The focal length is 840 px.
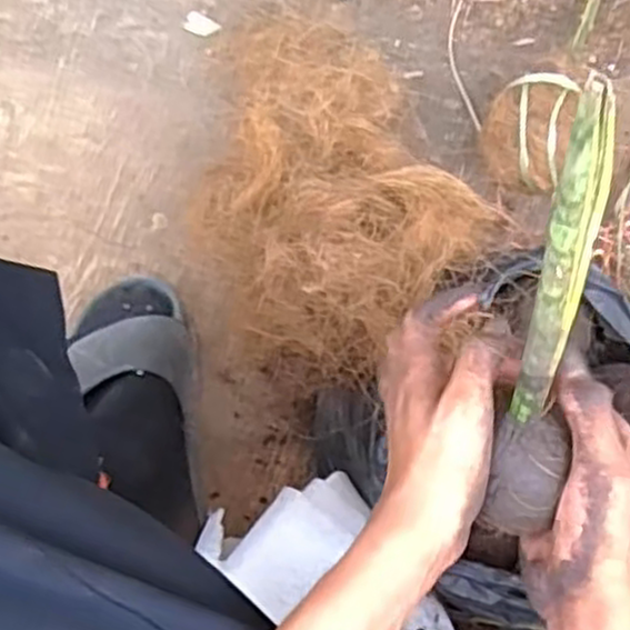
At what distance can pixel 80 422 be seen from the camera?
20.00 inches

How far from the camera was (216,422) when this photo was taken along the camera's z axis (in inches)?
27.00

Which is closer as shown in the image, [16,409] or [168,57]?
[16,409]

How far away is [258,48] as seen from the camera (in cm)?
84.6

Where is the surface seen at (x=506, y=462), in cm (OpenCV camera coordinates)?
(8.7, 6.7, 37.3)

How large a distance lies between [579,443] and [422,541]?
8.1cm

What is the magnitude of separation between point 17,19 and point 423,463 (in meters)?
0.79

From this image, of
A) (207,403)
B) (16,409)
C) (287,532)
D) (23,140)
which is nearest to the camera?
(16,409)

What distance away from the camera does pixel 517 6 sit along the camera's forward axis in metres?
0.89

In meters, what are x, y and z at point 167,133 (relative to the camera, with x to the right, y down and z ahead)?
(-0.144, -0.176, 0.841)

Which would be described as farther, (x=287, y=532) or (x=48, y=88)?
(x=48, y=88)

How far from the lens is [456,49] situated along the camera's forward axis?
879 mm

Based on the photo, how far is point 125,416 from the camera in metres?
0.59

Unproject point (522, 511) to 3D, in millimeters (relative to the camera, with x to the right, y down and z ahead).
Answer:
(95, 90, 375)

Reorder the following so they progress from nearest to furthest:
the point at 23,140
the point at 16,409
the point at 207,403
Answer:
the point at 16,409 < the point at 207,403 < the point at 23,140

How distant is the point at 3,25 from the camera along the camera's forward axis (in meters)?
0.95

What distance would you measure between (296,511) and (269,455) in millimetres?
114

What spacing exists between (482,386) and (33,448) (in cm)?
23.9

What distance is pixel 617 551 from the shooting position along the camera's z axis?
352mm

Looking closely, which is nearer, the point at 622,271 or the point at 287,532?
the point at 287,532

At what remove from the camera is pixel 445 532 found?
36.1cm

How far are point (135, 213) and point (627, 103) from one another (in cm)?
48.5

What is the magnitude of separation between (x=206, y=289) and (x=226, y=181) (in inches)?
4.53
